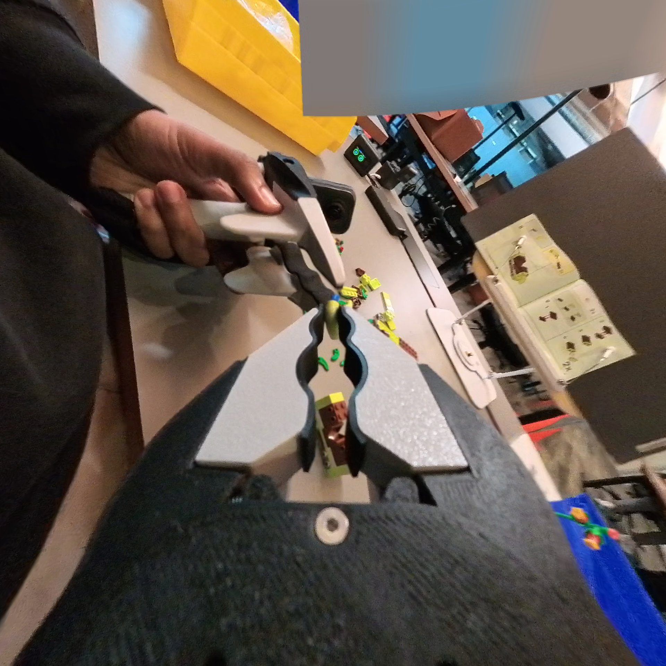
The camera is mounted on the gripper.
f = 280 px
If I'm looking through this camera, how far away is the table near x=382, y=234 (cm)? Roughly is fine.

62

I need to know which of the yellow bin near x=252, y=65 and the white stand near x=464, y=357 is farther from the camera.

white stand

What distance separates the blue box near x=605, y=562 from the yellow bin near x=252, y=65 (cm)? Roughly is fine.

83

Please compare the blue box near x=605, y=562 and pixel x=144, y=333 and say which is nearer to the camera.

pixel x=144, y=333

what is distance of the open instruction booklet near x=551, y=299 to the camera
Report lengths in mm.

458

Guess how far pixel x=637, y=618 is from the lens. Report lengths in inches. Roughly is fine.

14

